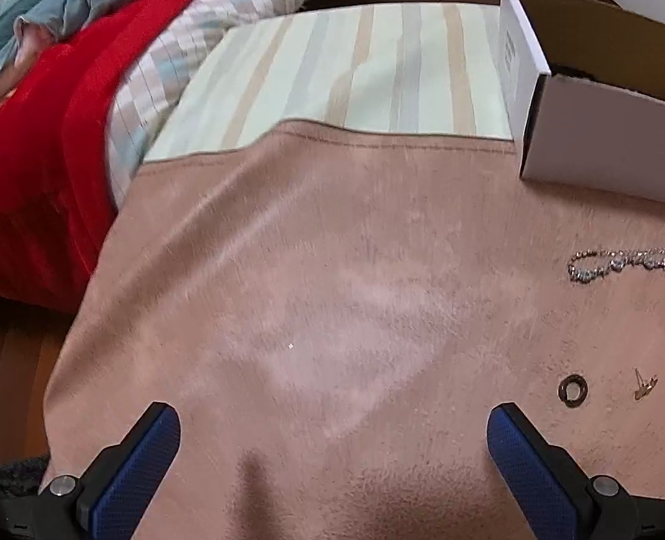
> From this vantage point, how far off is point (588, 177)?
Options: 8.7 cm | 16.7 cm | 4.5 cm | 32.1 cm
16.7 cm
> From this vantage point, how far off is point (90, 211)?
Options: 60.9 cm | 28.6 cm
28.6 cm
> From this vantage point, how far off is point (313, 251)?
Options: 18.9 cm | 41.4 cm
18.9 cm
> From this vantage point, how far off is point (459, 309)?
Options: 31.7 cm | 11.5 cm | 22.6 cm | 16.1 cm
16.1 cm
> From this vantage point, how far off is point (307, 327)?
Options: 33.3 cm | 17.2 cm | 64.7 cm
17.2 cm
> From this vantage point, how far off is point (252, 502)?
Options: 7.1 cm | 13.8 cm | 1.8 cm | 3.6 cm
13.8 cm
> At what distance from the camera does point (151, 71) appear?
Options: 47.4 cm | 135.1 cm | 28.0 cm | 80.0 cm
28.0 cm
